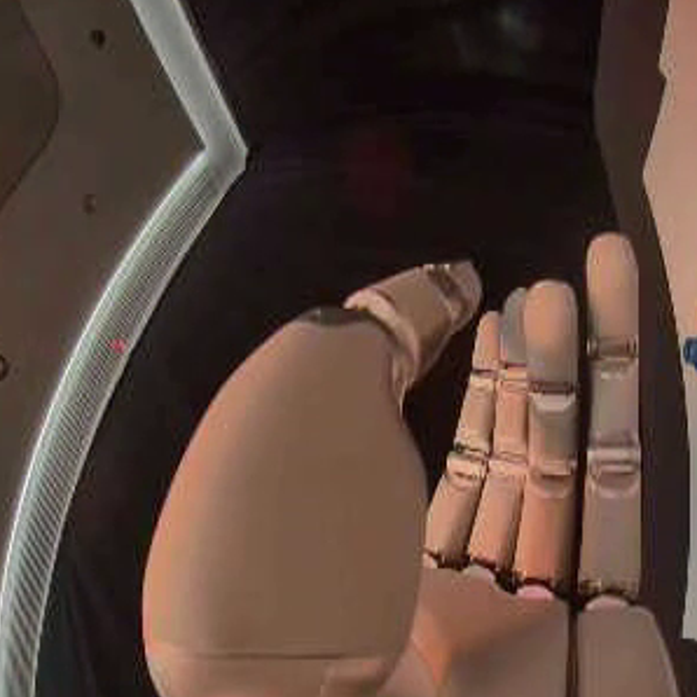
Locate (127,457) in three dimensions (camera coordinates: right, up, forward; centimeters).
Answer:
(-87.3, -31.3, 105.7)

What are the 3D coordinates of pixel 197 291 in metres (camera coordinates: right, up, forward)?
(-0.580, 0.180, 1.153)

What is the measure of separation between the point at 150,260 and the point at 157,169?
308 millimetres

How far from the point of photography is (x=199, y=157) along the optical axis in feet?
3.992

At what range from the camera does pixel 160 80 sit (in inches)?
37.12

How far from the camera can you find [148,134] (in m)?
1.031

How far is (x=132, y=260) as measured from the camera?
1.199 meters

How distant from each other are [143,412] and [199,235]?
63.4 centimetres

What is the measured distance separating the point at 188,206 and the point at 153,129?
1.008ft

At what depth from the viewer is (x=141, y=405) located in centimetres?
111.2

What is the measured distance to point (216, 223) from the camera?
1.263m

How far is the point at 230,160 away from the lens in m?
1.267

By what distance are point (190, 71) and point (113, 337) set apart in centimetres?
93.0

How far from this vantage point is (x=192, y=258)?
126.2 centimetres

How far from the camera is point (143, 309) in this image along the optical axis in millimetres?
1286

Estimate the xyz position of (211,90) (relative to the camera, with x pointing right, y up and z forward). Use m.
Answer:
(-0.562, 0.814, 1.062)
